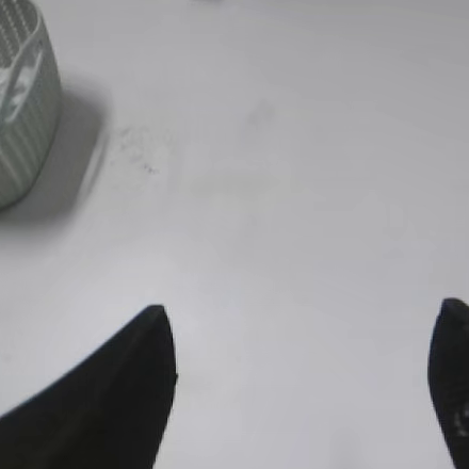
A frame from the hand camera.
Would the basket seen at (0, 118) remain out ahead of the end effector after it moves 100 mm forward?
yes
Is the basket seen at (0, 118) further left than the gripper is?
yes
